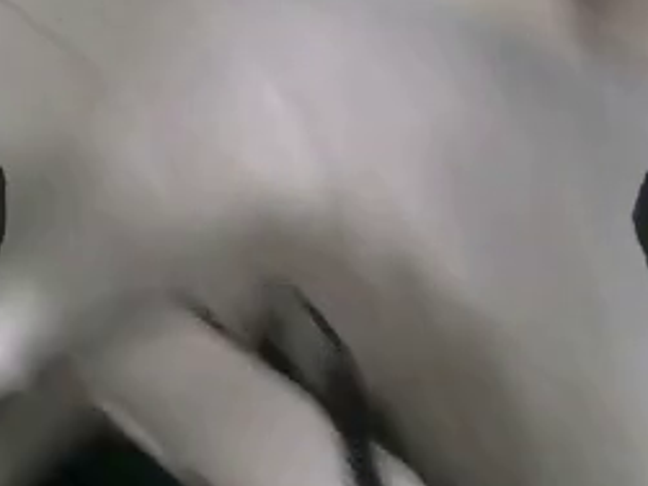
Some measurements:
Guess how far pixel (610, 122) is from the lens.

81.0 centimeters

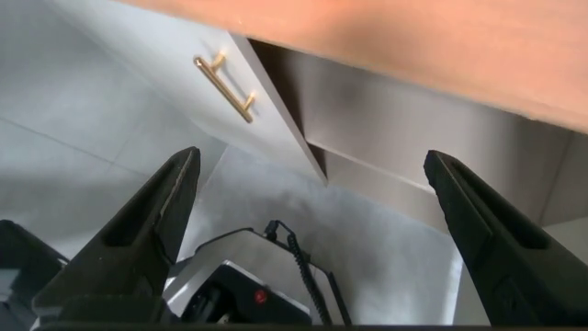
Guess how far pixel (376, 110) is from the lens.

59.3 centimeters

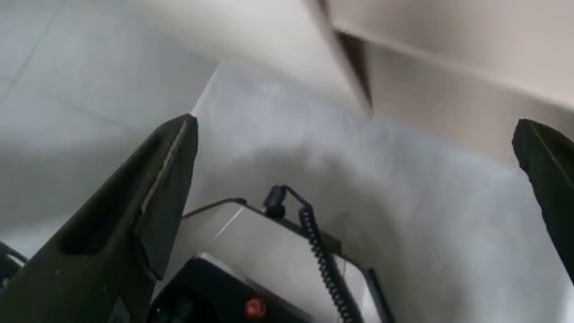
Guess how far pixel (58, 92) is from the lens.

78.9 centimeters

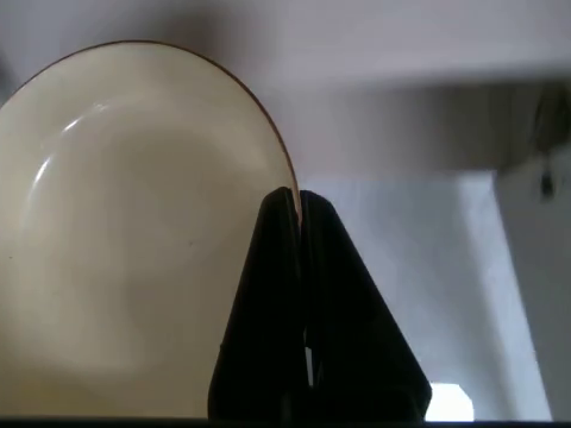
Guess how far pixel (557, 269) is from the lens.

40.0 centimeters

